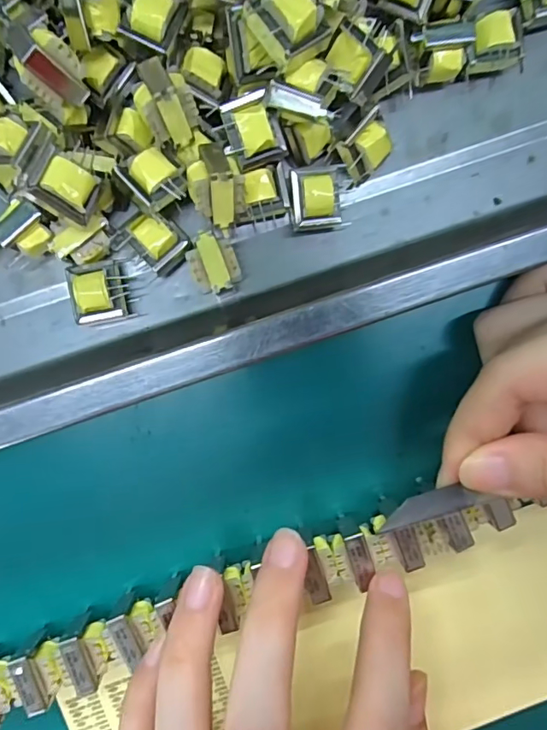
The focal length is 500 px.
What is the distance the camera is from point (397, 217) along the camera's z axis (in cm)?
18.3

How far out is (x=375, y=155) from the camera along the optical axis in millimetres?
168

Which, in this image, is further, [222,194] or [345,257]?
[345,257]

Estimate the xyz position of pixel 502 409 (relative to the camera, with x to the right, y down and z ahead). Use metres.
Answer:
(0.066, 0.013, 0.144)

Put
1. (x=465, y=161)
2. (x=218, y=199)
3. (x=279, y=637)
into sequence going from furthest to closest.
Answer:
(x=465, y=161) > (x=218, y=199) > (x=279, y=637)

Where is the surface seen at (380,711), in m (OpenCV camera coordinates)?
(0.029, 0.094, 0.136)

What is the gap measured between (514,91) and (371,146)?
0.204 ft

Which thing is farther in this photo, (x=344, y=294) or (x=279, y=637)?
(x=344, y=294)

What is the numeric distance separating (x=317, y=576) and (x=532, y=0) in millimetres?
207

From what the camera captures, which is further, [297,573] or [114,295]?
[114,295]

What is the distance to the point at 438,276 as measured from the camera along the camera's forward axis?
169 millimetres

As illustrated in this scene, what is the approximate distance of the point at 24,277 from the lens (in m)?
0.180

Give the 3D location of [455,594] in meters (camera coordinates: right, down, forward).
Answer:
(0.070, 0.088, 0.193)

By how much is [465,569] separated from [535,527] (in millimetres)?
31

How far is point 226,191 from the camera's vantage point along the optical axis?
0.498ft

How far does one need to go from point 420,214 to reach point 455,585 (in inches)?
5.56

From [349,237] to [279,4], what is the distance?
0.076m

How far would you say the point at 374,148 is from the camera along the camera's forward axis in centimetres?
16.6

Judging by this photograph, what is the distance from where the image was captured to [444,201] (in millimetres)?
183

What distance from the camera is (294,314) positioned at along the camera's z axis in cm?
16.9

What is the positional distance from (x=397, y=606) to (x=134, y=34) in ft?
0.629

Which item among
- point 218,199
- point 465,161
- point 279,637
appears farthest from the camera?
point 465,161

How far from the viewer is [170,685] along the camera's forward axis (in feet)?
0.432
